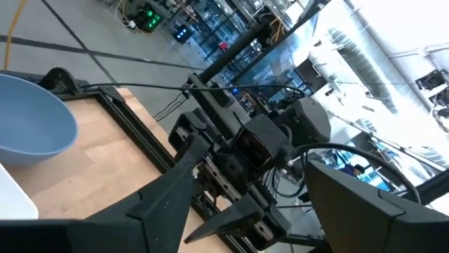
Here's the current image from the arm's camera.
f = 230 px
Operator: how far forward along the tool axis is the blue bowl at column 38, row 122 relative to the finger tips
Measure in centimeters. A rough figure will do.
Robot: roughly 26 centimeters
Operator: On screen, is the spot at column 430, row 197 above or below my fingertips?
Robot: below
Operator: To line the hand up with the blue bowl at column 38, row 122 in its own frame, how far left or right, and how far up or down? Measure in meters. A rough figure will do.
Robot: 0.33 meters to the left, 0.06 meters down
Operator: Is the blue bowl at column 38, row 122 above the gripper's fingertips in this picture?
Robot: yes
